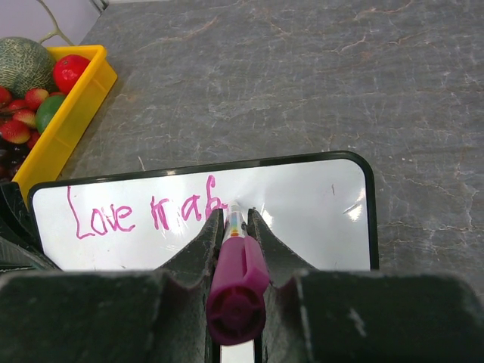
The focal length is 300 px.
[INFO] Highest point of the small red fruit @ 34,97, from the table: 7 cm.
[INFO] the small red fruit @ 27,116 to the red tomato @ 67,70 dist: 10 cm.
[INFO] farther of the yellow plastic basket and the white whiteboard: The yellow plastic basket.
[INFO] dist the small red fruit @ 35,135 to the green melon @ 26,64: 13 cm.
